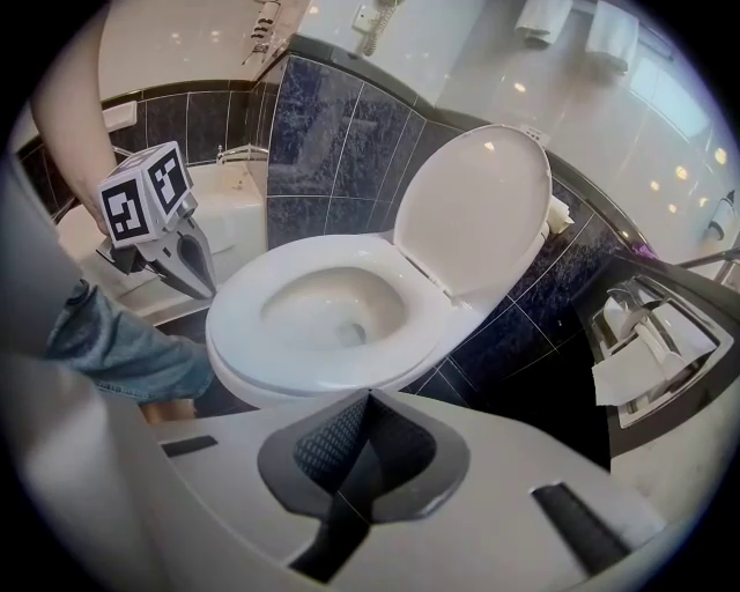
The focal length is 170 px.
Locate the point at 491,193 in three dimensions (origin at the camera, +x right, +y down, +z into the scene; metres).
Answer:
(0.283, -0.254, 0.323)

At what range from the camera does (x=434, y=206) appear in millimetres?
417

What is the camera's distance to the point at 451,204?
38.9 centimetres

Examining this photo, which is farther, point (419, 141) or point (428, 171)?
point (419, 141)

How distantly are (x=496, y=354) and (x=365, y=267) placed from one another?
0.633 metres

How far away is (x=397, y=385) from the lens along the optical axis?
0.251 metres

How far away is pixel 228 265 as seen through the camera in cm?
54.9

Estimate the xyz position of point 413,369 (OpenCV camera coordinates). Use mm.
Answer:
(67, 108, 266)

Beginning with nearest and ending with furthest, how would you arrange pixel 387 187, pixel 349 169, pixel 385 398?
pixel 385 398, pixel 349 169, pixel 387 187

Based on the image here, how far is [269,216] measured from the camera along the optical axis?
503mm

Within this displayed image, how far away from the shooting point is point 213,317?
0.707 feet

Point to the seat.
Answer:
(250, 320)

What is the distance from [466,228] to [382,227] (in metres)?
0.593

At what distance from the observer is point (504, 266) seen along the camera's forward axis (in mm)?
331

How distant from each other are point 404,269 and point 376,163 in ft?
1.585

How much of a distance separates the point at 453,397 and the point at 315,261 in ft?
2.477

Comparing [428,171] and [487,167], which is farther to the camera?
[428,171]

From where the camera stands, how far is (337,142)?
437 millimetres
